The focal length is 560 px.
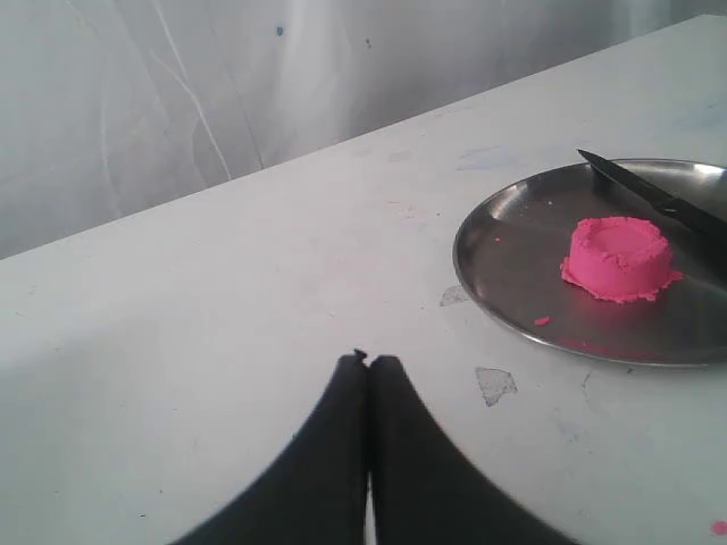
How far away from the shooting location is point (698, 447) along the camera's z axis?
0.273m

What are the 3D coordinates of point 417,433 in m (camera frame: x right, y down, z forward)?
(0.008, 0.028, 0.085)

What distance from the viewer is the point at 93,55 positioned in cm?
67.8

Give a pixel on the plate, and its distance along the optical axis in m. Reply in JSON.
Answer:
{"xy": [500, 284], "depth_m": 0.412}

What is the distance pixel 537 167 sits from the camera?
0.567 metres

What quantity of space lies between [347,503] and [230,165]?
0.760 m

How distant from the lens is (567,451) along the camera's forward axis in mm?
285

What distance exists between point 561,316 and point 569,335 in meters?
0.019

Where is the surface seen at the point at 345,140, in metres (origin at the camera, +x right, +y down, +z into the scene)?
(-0.025, -0.159, 0.827)

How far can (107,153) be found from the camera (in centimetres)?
73.1

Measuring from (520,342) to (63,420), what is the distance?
1.024 feet

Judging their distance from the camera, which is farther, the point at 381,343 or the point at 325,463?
the point at 381,343

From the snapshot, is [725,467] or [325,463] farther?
[725,467]

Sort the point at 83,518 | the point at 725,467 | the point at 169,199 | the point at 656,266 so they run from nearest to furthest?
1. the point at 725,467
2. the point at 83,518
3. the point at 656,266
4. the point at 169,199

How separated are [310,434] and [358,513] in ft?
0.066

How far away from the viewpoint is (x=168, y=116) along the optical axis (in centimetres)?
73.5

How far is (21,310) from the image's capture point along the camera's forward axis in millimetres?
547

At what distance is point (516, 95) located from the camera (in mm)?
774
